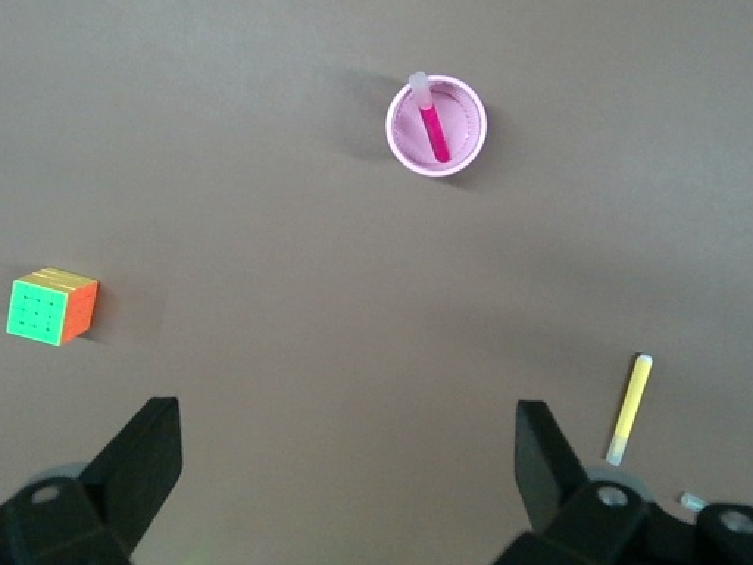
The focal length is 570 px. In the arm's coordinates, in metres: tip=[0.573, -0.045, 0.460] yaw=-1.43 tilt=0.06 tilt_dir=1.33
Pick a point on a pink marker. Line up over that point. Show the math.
Pink marker: pixel (418, 80)
Going straight down, the gripper lands at: (398, 246)
Gap right in the image ≈ 0.024 m
Gap up in the image ≈ 0.157 m
Image right, in the arm's axes = (cos(yaw), sin(yaw)) = (cos(-1.43), sin(-1.43)) = (0.140, -0.990)
Image up, in the arm's axes = (-sin(yaw), cos(yaw)) = (0.990, 0.140)
Move = gap right · image right + gap up · image up = 0.024 · (0.140, -0.990) + 0.157 · (0.990, 0.140) = (0.159, -0.002) m
Goal = tip + move = (0.573, -0.045) + (0.159, -0.002) = (0.732, -0.047) m
Distance to move = √(0.159² + (-0.002)²) = 0.159 m
Lined up to begin with (within 0.02 m)? 0.159 ≥ 0.02, so no
